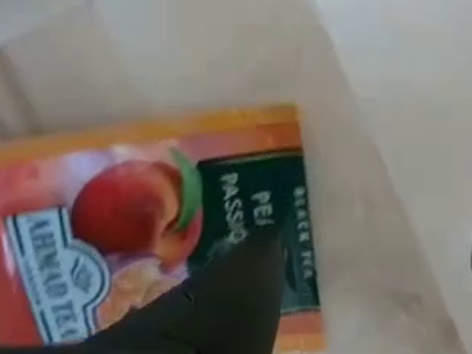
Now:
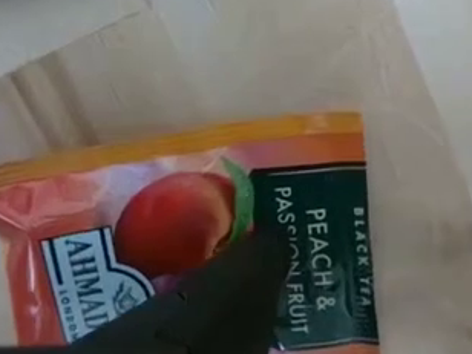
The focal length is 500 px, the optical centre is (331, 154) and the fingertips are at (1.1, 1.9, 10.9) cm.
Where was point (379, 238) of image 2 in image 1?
[316, 215]
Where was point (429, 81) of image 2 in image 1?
[351, 78]
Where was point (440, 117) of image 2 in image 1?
[361, 110]
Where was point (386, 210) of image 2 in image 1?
[321, 189]
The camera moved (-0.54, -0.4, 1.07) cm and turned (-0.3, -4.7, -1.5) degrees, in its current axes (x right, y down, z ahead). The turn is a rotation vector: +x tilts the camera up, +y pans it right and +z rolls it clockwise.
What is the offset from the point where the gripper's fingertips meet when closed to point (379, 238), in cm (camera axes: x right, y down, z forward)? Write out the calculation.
In image 1: (316, 215)
Lens distortion: small
Corrected for the turn = (316, 215) rotated by (0.3, 4.7, 1.5) degrees = (355, 213)
Parallax in y = 213 - 238 = -25 px
Pixels from centre = 213 - 154 = 59 px
Depth = (focal length * move down - pixels from centre * move ahead) / parallax = (500 * (-0.4) - 59 * 1.07) / (-25) = (-200 - 63.13) / (-25) = -263.13 / (-25) = 10.5 cm
Right of the camera = (x - centre x) * depth / focal length = (379 - 331) * 10.5 / 500 = 1.0 cm
Down from the camera = (y - centre y) * depth / focal length = (238 - 154) * 10.5 / 500 = 1.8 cm
From the fingertips = (right, down, depth) - fingertips = (1.0, 1.8, 10.5) - (1.1, 1.9, 10.9) = (-0.1, -0.1, -0.4) cm
Between the fingers? yes
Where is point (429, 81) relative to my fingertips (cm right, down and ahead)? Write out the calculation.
In image 1: (351, 78)
Lens distortion: small
Corrected for the turn = (351, 78) rotated by (0.3, 4.7, 1.5) degrees = (394, 76)
Parallax in x = 394 - 429 = -35 px
Pixels from centre = 394 - 331 = 63 px
Depth = (focal length * move right - pixels from centre * move ahead) / parallax = (500 * (-0.54) - 63 * 1.07) / (-35) = (-270 - 67.41) / (-35) = -337.41 / (-35) = 9.6 cm
Right of the camera = (x - centre x) * depth / focal length = (429 - 331) * 9.6 / 500 = 1.9 cm
Down from the camera = (y - centre y) * depth / focal length = (81 - 154) * 9.6 / 500 = -1.4 cm
From the fingertips = (right, down, depth) - fingertips = (1.9, -1.4, 9.6) - (1.1, 1.9, 10.9) = (0.8, -3.3, -1.3) cm
Between the fingers? no
